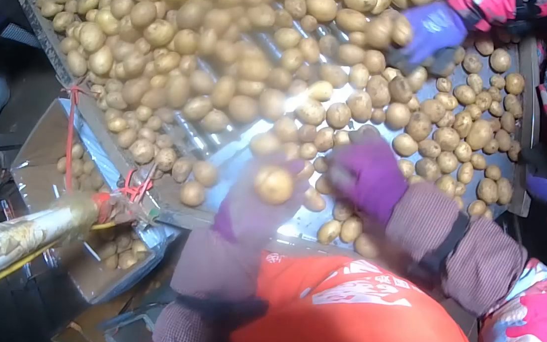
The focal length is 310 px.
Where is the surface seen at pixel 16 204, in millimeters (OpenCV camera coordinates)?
(-810, 64, 715)

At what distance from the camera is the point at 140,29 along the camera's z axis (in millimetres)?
448

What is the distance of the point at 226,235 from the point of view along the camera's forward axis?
36.8 centimetres

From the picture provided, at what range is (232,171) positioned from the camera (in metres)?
0.54

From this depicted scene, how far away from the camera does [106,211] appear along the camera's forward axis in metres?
0.38

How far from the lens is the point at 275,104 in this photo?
50.1 centimetres

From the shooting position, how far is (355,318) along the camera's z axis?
19.0 centimetres

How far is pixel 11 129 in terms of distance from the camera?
1.25m

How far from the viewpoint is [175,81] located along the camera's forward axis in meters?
0.50

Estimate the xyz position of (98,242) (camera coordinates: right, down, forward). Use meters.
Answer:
(-0.420, 0.159, 0.633)

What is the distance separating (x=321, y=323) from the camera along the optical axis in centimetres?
18.4
